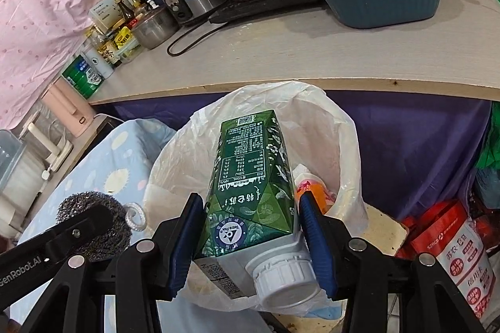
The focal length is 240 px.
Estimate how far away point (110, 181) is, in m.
0.392
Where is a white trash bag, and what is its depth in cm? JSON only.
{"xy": [319, 132], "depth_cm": 29.2}
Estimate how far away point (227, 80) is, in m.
0.354
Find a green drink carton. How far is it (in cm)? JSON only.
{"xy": [251, 249], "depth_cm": 8.7}
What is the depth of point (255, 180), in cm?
11.6
